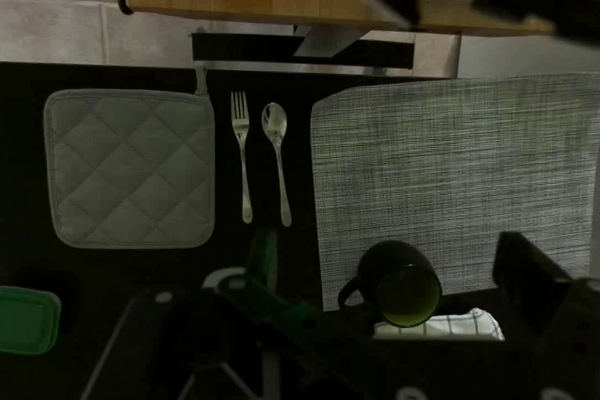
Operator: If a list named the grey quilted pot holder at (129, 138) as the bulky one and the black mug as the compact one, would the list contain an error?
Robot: no
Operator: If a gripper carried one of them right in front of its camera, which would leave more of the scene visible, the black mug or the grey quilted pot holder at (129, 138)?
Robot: the black mug
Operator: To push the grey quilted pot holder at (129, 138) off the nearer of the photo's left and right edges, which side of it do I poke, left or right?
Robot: right
